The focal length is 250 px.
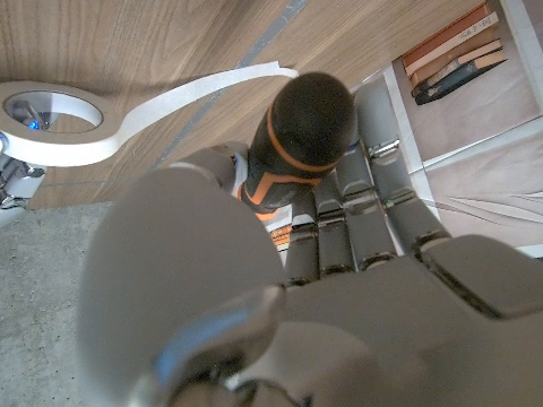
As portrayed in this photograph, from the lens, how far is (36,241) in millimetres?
730

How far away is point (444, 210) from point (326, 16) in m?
0.338

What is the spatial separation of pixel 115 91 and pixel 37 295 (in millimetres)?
678

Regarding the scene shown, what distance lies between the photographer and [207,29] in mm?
291

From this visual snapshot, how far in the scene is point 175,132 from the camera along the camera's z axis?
512mm

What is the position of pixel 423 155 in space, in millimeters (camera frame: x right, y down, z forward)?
(269, -78, 438)

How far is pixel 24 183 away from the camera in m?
0.298

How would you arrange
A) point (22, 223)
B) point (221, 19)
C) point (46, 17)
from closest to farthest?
point (46, 17)
point (221, 19)
point (22, 223)

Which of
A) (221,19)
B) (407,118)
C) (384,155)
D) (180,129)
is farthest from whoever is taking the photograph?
(180,129)

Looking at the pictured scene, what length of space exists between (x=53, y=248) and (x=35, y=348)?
0.247 meters

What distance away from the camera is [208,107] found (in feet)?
1.490

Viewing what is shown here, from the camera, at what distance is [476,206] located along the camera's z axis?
1.277 ft

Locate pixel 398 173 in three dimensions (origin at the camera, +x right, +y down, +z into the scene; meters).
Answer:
(0.056, -0.012, 0.109)

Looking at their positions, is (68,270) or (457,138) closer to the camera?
(457,138)

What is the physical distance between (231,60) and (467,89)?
1.182 feet

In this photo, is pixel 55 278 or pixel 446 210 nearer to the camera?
pixel 446 210

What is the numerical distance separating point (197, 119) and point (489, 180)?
49.8cm

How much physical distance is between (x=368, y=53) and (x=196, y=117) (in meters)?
0.317

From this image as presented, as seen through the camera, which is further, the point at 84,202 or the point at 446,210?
the point at 84,202

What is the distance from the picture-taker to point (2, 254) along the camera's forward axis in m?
0.682

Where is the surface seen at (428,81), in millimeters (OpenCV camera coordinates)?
(265, -189, 422)

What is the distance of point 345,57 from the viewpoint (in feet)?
1.356

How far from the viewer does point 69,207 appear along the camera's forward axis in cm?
79.4
